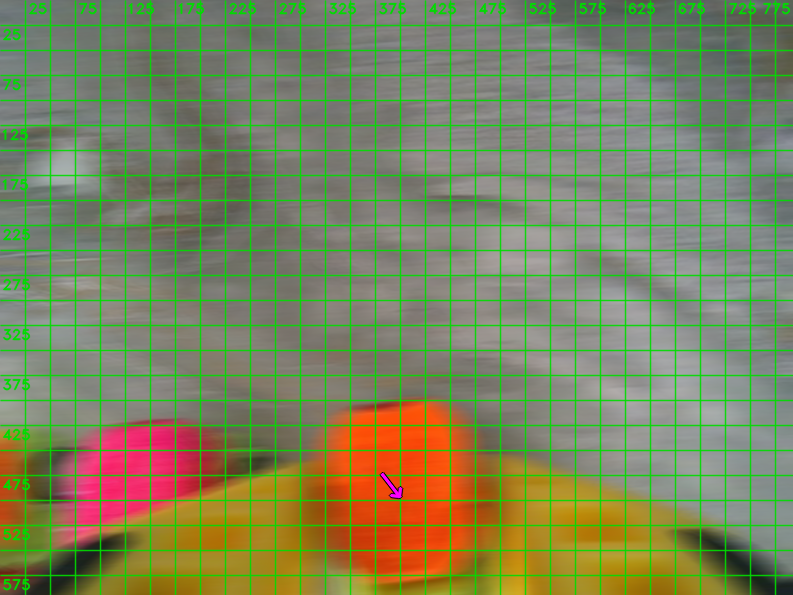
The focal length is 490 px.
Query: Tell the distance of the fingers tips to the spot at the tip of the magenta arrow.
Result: Around 0.016 meters.
